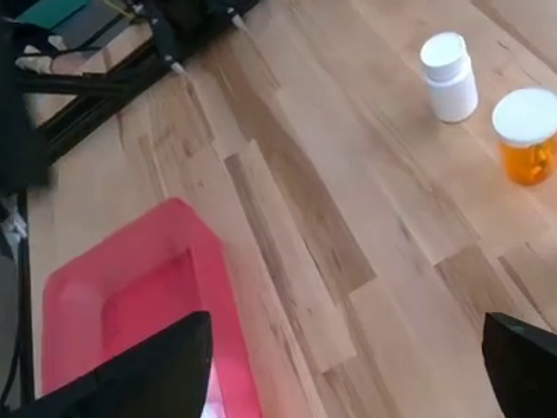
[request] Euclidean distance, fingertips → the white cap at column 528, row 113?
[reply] About 10.7 in straight-line.
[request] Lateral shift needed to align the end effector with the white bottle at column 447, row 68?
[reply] 3.8 in to the right.
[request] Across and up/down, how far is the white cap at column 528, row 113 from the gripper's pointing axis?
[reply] Shift 5.5 in to the right and 1.4 in up.
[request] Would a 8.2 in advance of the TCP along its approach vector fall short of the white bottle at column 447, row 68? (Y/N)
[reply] Y
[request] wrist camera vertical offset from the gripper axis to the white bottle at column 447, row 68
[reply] Nudge it 2.6 in up.
